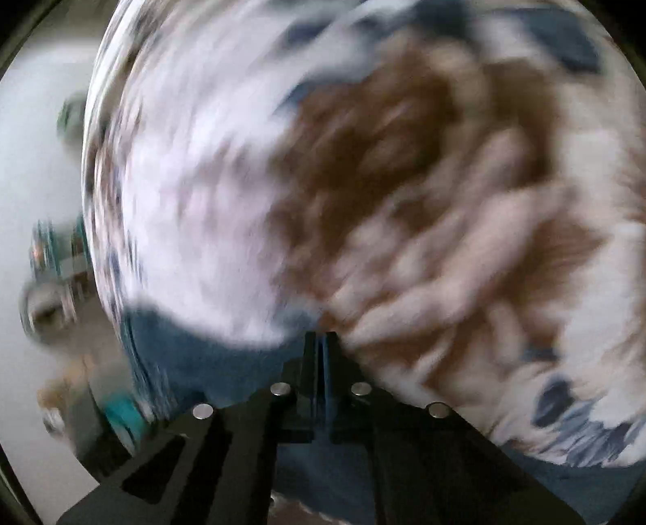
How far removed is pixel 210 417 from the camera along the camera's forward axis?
0.059 meters

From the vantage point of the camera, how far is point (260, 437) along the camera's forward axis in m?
0.054

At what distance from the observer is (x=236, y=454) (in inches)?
1.85

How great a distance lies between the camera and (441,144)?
7.4cm

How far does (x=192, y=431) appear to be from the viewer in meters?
0.052

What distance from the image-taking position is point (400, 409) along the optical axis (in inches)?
2.55

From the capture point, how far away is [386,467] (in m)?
0.044

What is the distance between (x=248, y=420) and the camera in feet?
0.198

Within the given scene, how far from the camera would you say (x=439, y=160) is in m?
0.076

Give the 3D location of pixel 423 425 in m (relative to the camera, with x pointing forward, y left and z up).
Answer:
(0.057, -0.030, -0.047)
